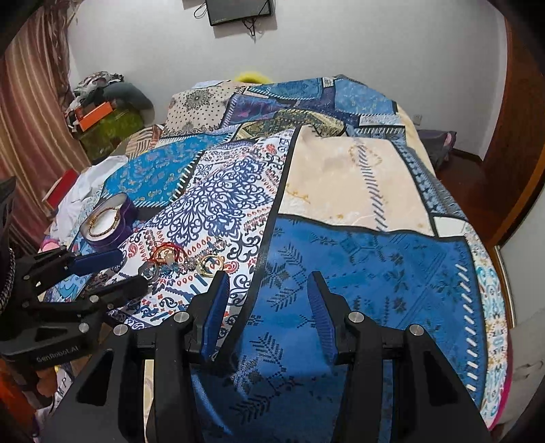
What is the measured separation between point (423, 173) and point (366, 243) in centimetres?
17.3

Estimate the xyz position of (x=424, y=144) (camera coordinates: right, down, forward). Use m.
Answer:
(1.075, -0.550, 1.045)

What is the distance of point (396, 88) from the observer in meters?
1.019

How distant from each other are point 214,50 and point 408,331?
162.5 cm

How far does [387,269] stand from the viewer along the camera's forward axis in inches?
5.37

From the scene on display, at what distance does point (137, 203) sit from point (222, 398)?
1.050 feet

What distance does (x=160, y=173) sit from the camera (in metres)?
0.325

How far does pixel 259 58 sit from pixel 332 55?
0.484 meters

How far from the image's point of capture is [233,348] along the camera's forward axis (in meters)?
0.099

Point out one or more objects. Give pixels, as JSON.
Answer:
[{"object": "curtain", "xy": [31, 136]}]

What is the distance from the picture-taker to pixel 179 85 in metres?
1.255

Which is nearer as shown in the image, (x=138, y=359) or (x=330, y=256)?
(x=138, y=359)

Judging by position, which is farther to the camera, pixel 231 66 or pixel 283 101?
pixel 231 66

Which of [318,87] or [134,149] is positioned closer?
[318,87]

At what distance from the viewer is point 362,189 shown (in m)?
0.214

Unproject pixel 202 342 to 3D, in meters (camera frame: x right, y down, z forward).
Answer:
(-0.023, 0.043, 0.067)

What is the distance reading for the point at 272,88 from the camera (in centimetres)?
64.4

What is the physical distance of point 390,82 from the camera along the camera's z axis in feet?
3.284
